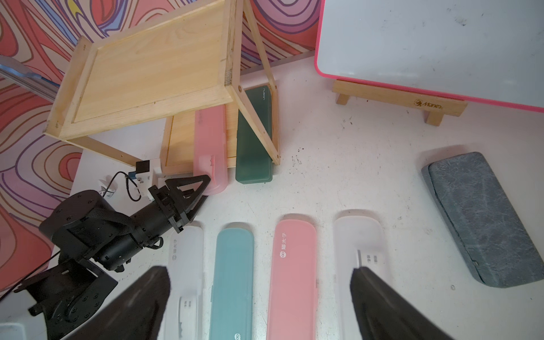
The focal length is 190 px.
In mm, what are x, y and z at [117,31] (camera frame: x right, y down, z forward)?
(-350, -311, 457)

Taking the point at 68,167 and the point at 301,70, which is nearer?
the point at 301,70

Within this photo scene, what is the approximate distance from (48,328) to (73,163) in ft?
1.95

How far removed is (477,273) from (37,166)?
1008 millimetres

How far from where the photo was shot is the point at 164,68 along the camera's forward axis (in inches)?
10.57

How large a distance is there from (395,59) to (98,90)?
476 millimetres

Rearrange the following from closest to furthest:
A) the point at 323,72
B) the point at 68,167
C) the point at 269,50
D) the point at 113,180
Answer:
1. the point at 323,72
2. the point at 269,50
3. the point at 113,180
4. the point at 68,167

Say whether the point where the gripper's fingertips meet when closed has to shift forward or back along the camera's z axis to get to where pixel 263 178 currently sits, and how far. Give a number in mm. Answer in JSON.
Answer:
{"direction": "forward", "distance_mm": 264}

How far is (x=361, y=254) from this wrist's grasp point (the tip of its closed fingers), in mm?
268

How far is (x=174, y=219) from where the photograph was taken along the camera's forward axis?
1.149ft

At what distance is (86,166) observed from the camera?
598 mm

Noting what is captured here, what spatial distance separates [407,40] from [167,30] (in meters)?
0.36

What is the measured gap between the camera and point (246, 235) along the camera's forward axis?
370 mm

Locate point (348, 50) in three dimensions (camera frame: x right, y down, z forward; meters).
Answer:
(0.147, -0.190, 0.326)

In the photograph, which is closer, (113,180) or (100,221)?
(100,221)

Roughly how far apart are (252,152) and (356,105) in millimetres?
233

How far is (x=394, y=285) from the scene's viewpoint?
28.7 centimetres

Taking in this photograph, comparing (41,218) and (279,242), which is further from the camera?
(41,218)

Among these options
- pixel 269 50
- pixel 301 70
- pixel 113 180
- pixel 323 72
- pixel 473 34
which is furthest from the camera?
pixel 113 180

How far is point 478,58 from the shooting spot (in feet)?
0.84

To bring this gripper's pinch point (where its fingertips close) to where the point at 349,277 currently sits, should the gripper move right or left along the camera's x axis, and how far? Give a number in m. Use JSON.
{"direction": "right", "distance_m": 0.136}

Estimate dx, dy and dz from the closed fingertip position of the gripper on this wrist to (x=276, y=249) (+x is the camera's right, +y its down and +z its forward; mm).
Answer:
(23, 82, 244)

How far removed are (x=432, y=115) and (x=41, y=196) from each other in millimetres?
984

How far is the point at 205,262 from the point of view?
0.39 meters

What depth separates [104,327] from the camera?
0.06 m

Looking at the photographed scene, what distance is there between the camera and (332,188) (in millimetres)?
357

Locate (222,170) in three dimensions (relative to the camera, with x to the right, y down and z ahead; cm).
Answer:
(-8.6, 0.2, 41.0)
